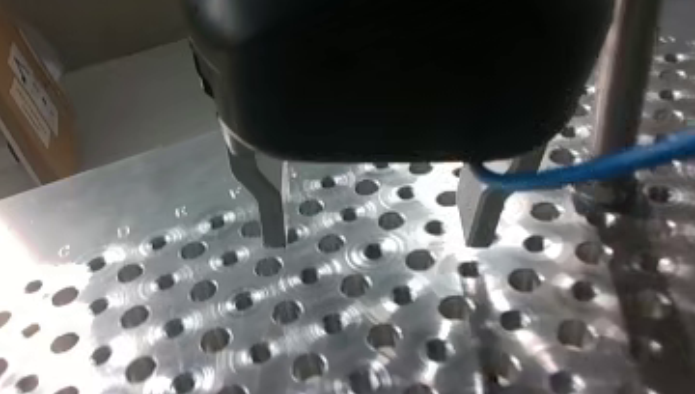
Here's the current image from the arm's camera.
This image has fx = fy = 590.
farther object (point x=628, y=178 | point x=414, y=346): Point x=628, y=178
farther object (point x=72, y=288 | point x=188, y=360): Point x=72, y=288
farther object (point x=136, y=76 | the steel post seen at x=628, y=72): Point x=136, y=76
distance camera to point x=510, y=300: 15 centimeters
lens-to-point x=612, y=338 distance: 14 centimeters
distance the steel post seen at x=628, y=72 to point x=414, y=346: 9 centimeters
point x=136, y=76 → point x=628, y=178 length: 204 centimeters
